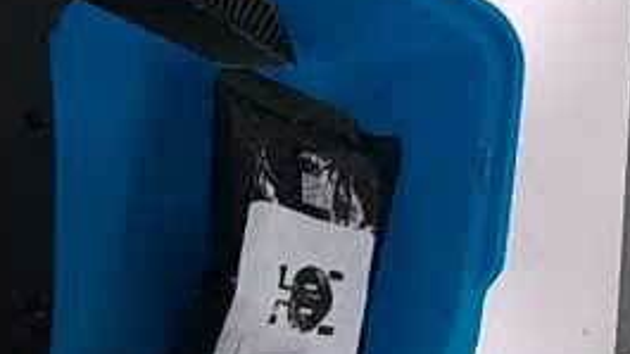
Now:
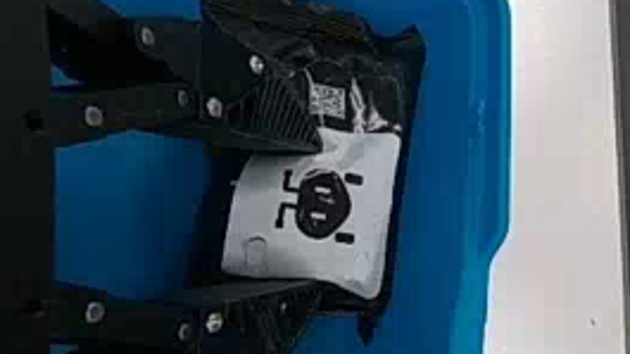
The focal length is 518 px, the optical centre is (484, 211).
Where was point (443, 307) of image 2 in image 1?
[440, 329]
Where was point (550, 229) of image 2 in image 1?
[553, 243]
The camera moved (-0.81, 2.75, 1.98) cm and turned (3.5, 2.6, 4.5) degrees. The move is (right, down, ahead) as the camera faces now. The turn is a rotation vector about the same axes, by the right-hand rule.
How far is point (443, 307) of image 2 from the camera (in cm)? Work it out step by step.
In image 1: (440, 329)
Lens distortion: small
Without the rotation = (440, 329) rotated by (-3.5, -2.6, -4.5) degrees = (426, 368)
Parallax in y = 368 - 307 = 61 px
Pixels from centre = 368 - 211 = 157 px
Depth = (focal length · move down - pixels from centre · move ahead) / parallax = (518 · 2.75 - 157 · 1.98) / 61 = (1424.5 - 310.86) / 61 = 1113.64 / 61 = 18.3 cm
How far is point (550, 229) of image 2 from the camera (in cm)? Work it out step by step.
In image 1: (553, 243)
Lens distortion: small
Without the rotation = (553, 243) rotated by (-3.5, -2.6, -4.5) degrees = (533, 270)
Parallax in y = 270 - 229 = 41 px
Pixels from centre = 270 - 211 = 59 px
Depth = (focal length · move down - pixels from centre · move ahead) / parallax = (518 · 2.75 - 59 · 1.98) / 41 = (1424.5 - 116.82) / 41 = 1307.68 / 41 = 31.9 cm
